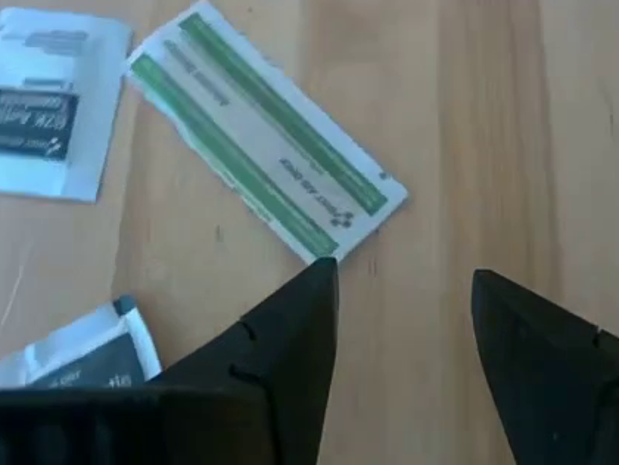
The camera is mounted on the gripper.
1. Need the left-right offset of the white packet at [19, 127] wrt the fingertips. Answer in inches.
It comes to 4.3 inches to the left.
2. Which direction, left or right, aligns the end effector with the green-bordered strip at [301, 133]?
That's left.
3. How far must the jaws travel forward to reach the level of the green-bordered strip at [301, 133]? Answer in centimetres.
About 4.3 centimetres along the axis.
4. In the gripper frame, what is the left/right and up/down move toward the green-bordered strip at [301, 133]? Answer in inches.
The gripper should go 1.1 inches to the left and 1.1 inches up.
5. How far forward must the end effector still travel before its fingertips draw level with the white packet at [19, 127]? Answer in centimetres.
4.1 centimetres or so.
